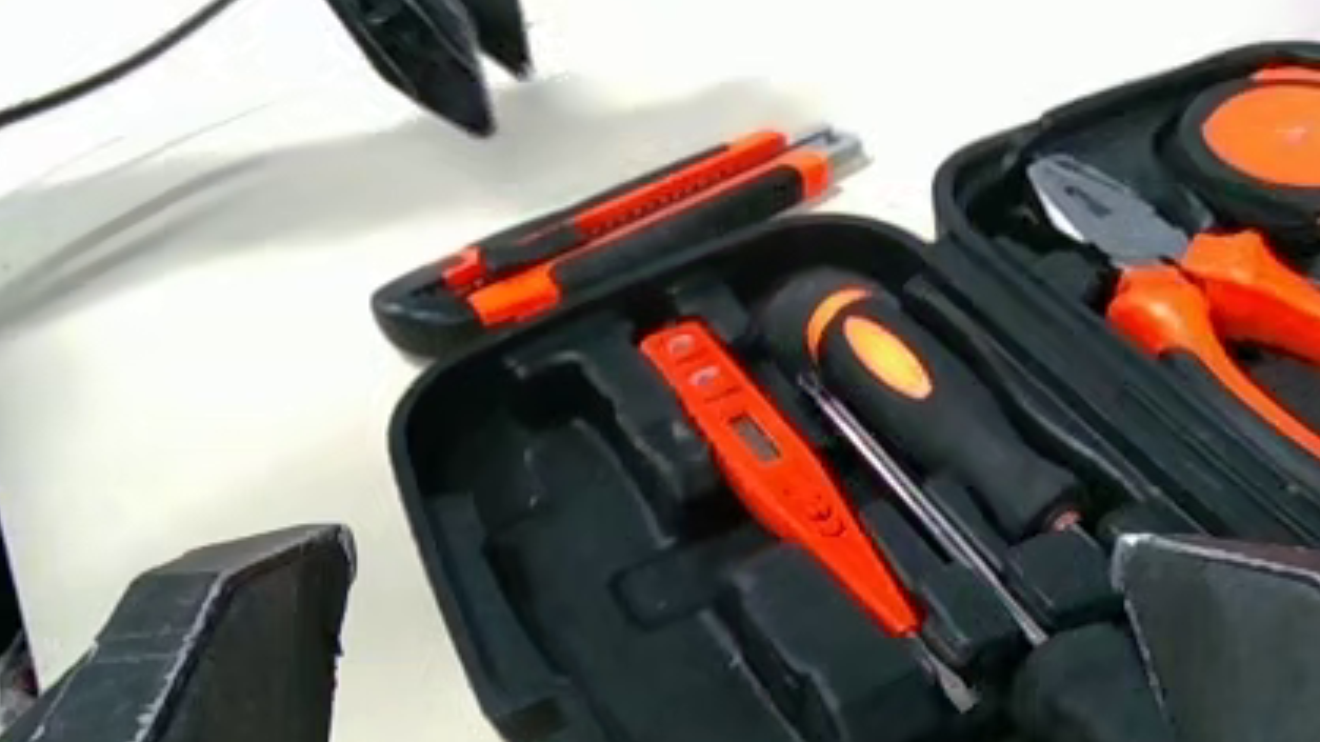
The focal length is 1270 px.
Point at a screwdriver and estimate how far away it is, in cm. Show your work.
Pixel: (835, 323)
Endpoints: (896, 447), (961, 362)
Apparent size = sqrt((961 - 896)**2 + (447 - 362)**2) = 107 px
Actual size ~ 2.4 cm
Depth = focal length * actual size / apparent size = 1270 * 2.4 / 107 = 28.5 cm
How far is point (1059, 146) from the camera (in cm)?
32.9
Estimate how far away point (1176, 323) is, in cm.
27.1
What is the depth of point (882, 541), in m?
0.252
